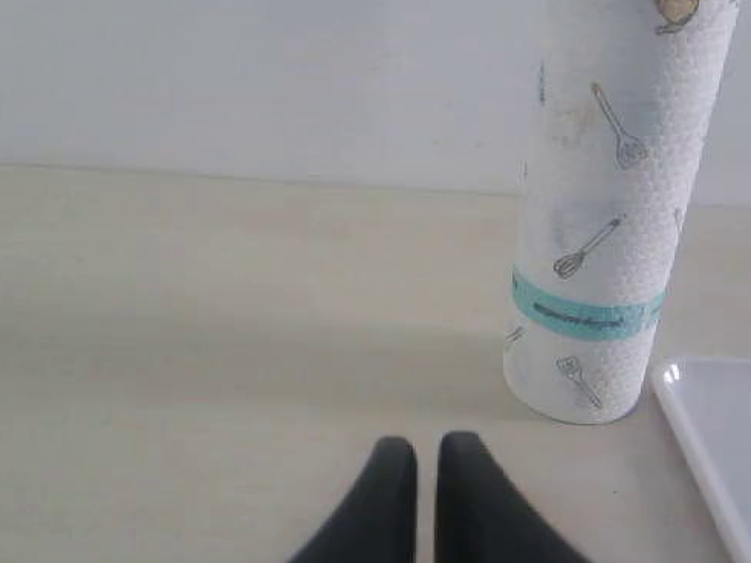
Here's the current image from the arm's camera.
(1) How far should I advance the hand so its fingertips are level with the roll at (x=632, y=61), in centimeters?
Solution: 22.9 cm
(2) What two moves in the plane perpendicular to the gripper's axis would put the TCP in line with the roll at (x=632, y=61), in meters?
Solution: 0.083 m right and 0.063 m up
